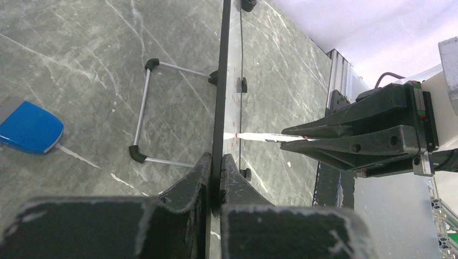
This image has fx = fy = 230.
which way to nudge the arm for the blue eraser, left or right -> left
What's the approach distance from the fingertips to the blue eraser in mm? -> 61
